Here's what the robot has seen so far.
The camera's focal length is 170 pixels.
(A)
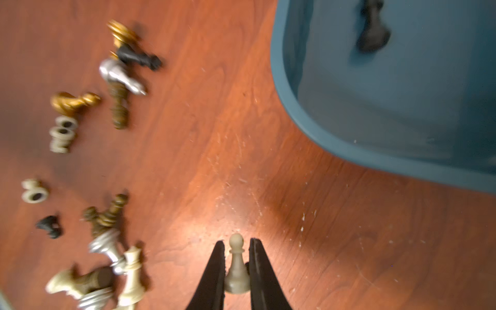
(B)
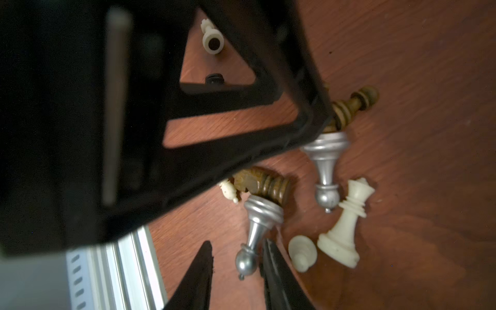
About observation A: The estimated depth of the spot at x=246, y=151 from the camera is 147mm.
